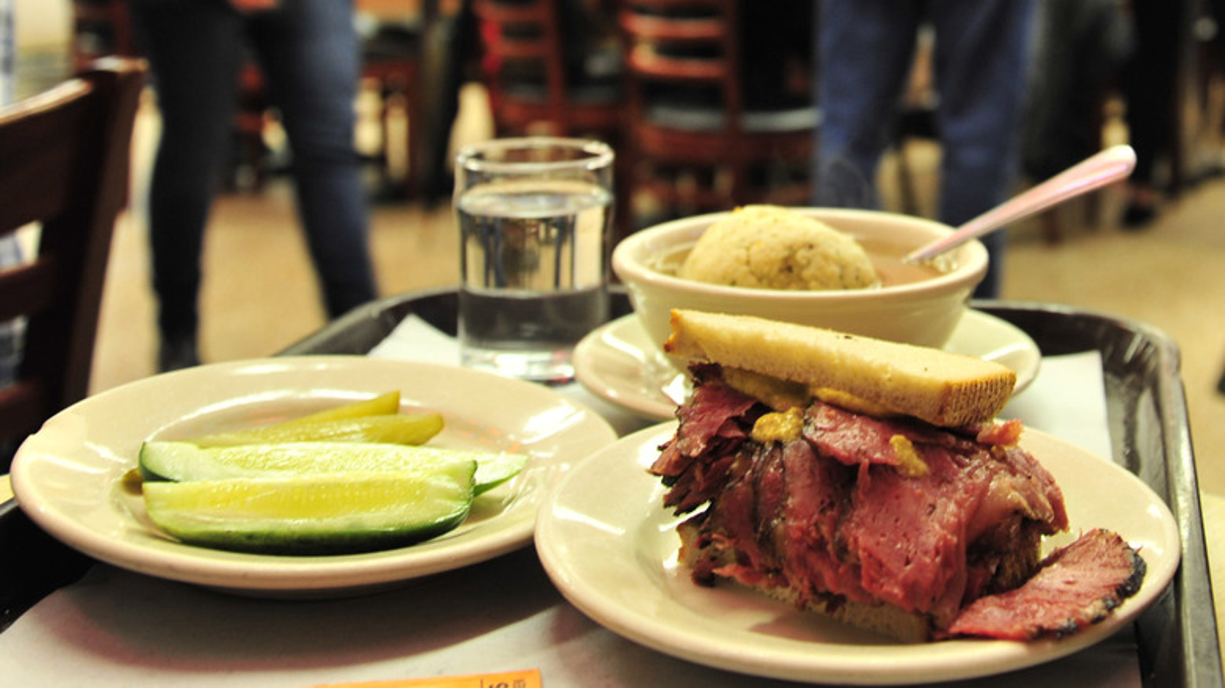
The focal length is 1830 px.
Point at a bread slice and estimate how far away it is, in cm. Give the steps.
Pixel: (850, 366)
Edges: (674, 329), (1007, 401)
Size in pixels = √((1007 − 674)² + (401 − 329)²) = 341 px
True size ≈ 9.9 cm
Depth = focal length × true size / size in pixels = 1830 × 9.9 / 341 = 53.1 cm
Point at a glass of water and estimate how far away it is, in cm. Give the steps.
Pixel: (533, 253)
Edges: (520, 376), (542, 137)
Size in pixels = √((542 − 520)² + (376 − 137)²) = 240 px
True size ≈ 10.1 cm
Depth = focal length × true size / size in pixels = 1830 × 10.1 / 240 = 77.0 cm
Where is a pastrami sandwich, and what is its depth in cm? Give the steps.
Pixel: (872, 486)
Edges: (669, 349), (1122, 599)
Size in pixels = √((1122 − 669)² + (599 − 349)²) = 517 px
True size ≈ 14.7 cm
Depth = focal length × true size / size in pixels = 1830 × 14.7 / 517 = 52.0 cm
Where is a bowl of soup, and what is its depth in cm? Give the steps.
Pixel: (826, 308)
Edges: (616, 274), (977, 283)
Size in pixels = √((977 − 616)² + (283 − 274)²) = 361 px
True size ≈ 13.1 cm
Depth = focal length × true size / size in pixels = 1830 × 13.1 / 361 = 66.4 cm
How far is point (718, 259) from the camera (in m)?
0.686
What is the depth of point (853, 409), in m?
0.528
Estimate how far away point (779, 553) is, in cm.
52.6
